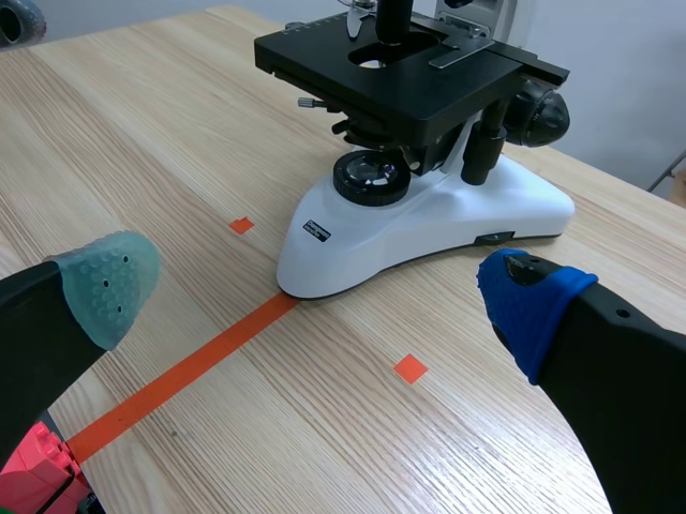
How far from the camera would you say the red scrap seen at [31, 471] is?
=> 22.3 centimetres
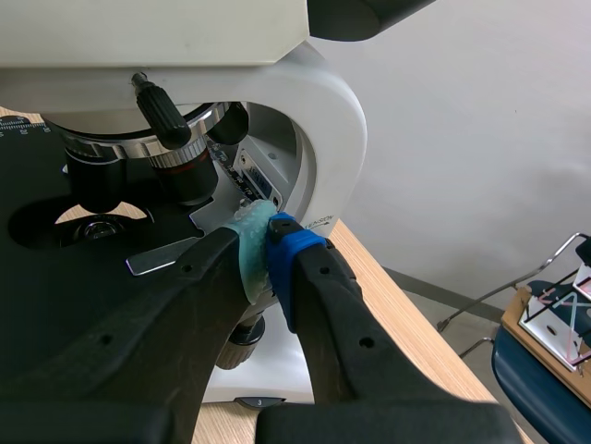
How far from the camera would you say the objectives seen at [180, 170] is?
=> 16.7 centimetres
